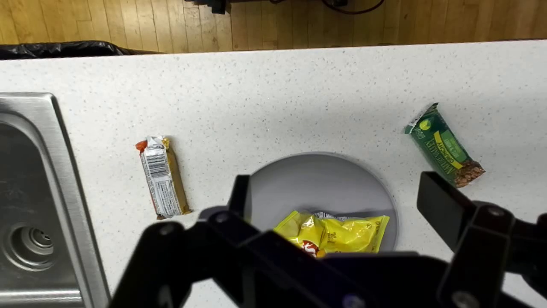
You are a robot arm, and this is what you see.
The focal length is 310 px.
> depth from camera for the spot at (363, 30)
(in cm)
122.1 centimeters
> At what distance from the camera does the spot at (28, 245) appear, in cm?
67.3 centimeters
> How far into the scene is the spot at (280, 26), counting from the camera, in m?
1.207 meters
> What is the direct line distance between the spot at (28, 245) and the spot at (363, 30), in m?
1.232 meters
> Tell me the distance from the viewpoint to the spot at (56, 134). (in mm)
427 millimeters
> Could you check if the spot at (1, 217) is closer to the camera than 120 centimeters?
yes
